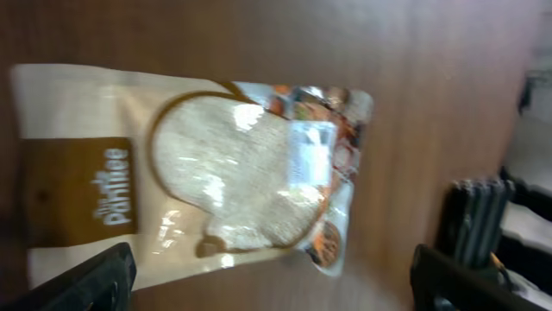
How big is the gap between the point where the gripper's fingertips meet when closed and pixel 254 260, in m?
0.16

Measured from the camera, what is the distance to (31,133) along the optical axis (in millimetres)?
173

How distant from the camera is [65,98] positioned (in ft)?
0.55

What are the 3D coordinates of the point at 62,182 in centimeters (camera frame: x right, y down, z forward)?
(-13.1, 1.7, 17.2)

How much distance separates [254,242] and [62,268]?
5.21 inches

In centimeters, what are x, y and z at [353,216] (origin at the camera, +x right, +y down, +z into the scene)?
(7.5, 5.8, 26.5)

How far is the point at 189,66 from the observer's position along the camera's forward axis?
0.19m

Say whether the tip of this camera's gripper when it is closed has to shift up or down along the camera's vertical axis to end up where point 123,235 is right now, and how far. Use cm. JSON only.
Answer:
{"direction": "down", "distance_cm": 2.2}

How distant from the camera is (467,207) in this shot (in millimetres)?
284

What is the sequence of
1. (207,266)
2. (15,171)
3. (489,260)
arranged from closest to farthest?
(15,171) → (207,266) → (489,260)

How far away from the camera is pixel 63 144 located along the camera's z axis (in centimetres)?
17.0

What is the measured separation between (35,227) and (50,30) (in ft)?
0.40

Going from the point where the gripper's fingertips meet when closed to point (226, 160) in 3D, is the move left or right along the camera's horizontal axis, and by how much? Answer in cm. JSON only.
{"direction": "left", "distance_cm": 3.4}

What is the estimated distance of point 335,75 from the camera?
216mm

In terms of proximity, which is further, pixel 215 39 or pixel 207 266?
pixel 207 266

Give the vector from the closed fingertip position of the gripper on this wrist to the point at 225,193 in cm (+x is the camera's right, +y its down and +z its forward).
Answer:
(-3.6, -0.6, 11.4)

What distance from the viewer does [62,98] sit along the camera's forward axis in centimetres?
16.8

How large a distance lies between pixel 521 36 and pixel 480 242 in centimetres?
21.2

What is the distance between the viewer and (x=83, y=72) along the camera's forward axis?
17.0cm

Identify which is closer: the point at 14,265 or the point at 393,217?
the point at 14,265

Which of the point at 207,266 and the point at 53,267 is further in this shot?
the point at 207,266

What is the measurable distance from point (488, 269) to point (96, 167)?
0.40 metres

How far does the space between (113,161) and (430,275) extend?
7.21 inches

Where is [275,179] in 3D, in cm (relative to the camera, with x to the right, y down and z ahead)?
(0.2, 1.9, 21.4)

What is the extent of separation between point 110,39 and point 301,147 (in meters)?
0.14

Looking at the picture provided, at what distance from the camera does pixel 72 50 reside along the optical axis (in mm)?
167

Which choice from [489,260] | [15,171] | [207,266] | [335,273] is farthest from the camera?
[489,260]
